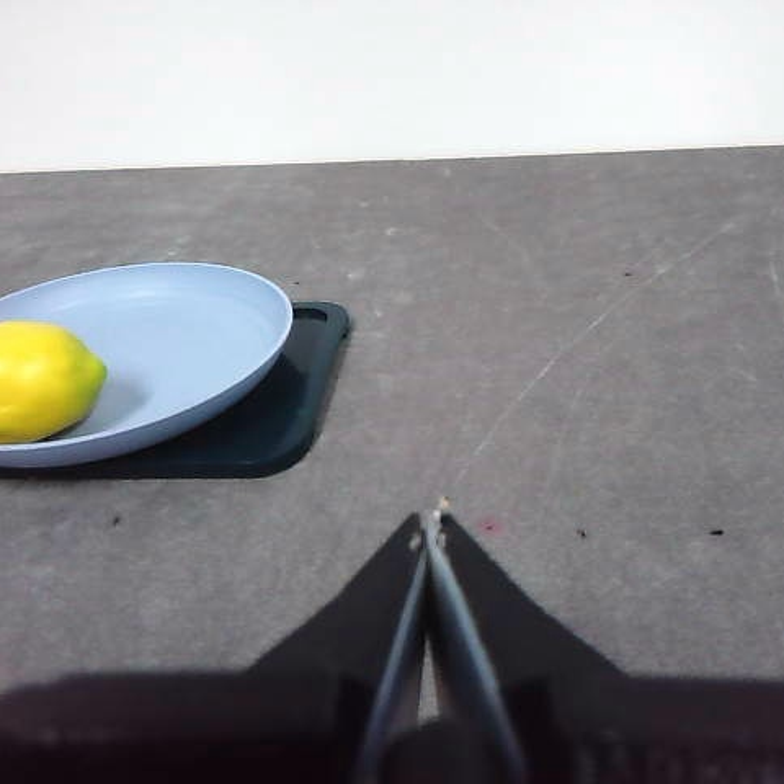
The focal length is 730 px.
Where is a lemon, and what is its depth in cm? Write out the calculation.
Pixel: (8, 383)
Opposite edges: (11, 320), (11, 441)
Apparent span = 441 - 320 = 121 px
Actual span: about 5.7 cm
Distance = focal length * actual span / apparent span = 730 * 5.7 / 121 = 34.4 cm
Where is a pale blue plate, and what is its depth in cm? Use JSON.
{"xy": [190, 335], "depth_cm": 43.0}
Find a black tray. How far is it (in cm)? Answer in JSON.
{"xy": [265, 432], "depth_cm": 35.4}
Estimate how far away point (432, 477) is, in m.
0.33
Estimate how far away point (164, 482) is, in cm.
33.8
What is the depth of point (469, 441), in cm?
35.0
